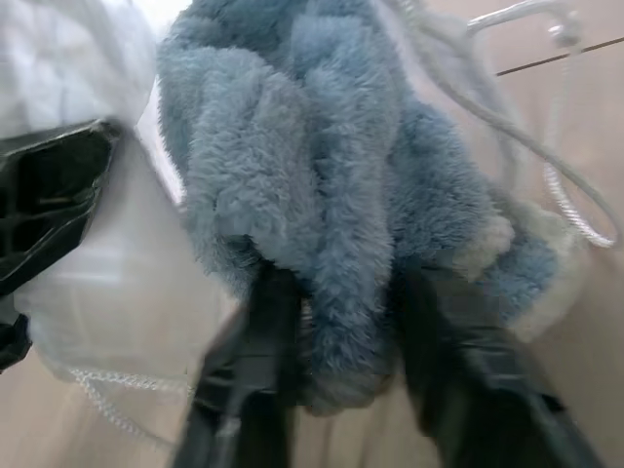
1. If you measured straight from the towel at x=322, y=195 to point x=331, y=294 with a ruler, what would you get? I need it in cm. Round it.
2cm.
